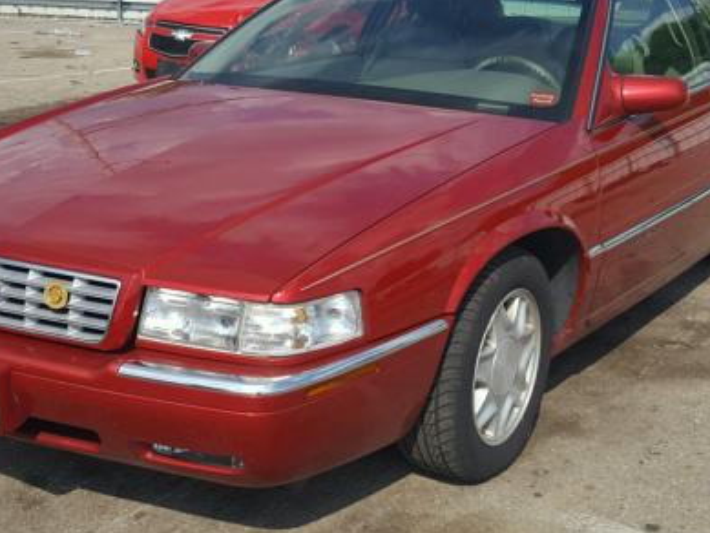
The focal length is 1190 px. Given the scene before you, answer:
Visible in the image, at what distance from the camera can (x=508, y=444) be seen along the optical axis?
3603 millimetres

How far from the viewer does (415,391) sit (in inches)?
122

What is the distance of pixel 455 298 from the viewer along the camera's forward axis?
124 inches

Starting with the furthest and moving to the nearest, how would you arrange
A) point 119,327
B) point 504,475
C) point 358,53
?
1. point 358,53
2. point 504,475
3. point 119,327

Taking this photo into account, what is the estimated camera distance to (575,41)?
13.3ft

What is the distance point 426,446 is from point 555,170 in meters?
0.93

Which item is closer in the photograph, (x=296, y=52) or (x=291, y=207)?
(x=291, y=207)

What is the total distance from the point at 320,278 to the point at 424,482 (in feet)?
3.32

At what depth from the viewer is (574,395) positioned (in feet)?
14.0

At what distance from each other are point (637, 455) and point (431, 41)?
1585 millimetres

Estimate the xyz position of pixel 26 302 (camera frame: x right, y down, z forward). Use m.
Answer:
(-0.82, 0.09, 2.95)

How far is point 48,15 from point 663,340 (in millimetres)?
18196

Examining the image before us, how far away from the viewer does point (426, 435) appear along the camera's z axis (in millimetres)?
3316

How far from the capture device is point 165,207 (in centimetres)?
309

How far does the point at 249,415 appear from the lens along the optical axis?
274 cm

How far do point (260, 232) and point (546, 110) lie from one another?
1.30m

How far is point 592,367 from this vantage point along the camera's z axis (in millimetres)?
4561

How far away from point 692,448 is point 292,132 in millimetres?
1634

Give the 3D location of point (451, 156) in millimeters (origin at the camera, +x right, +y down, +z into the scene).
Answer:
(278, -319, 3428)

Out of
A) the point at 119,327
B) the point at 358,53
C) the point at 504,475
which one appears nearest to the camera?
the point at 119,327

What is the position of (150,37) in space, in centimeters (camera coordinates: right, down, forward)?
(-179, -200, 1027)

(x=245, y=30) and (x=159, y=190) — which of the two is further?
(x=245, y=30)

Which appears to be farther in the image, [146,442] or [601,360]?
[601,360]
